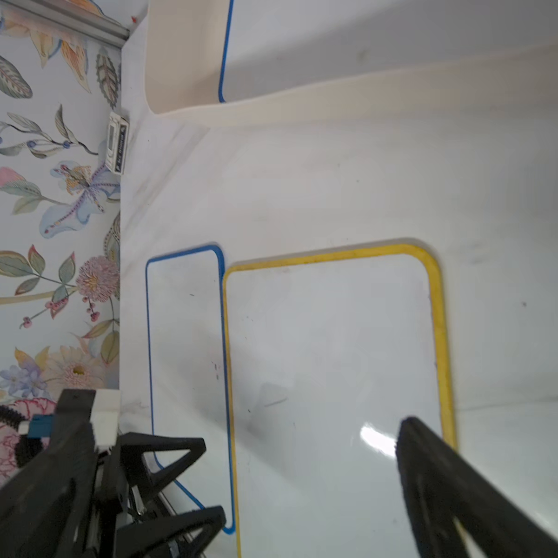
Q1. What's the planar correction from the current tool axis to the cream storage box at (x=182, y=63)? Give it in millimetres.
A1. left: 74 millimetres, then up: 126 millimetres

